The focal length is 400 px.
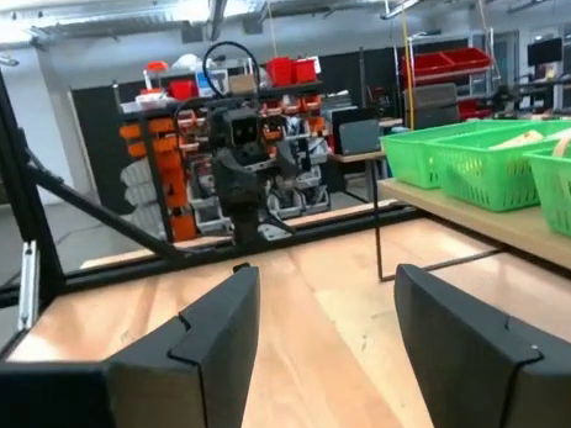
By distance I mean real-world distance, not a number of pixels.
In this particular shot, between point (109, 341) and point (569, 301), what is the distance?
579 millimetres

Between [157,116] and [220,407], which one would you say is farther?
[157,116]

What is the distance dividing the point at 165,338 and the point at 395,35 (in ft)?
18.124

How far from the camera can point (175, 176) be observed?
250.9cm

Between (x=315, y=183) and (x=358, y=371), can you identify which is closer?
(x=358, y=371)

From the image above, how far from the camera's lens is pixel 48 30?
4.427 meters

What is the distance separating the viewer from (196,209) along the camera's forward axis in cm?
240.4

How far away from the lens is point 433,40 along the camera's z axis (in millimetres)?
4805

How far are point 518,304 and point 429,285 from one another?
0.461m

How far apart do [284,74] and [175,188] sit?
0.970 meters

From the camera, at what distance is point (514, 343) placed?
0.206 ft

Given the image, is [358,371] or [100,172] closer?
[358,371]

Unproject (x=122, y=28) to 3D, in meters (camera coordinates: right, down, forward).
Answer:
(-1.858, -2.111, 4.512)

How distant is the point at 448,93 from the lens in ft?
10.966

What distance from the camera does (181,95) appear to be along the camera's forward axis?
252.0cm

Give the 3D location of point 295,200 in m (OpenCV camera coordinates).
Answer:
(0.061, -0.086, 2.481)

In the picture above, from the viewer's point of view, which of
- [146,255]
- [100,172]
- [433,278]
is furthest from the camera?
[100,172]

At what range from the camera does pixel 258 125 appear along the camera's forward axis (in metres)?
0.616

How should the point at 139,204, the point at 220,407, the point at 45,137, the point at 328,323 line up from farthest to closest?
the point at 45,137 > the point at 139,204 > the point at 328,323 > the point at 220,407

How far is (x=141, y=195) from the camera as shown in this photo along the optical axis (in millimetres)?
2686

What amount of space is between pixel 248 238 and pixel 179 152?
71.16 inches

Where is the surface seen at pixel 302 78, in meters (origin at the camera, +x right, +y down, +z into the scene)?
(0.102, -0.810, 2.364)

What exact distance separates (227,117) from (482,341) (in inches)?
23.36
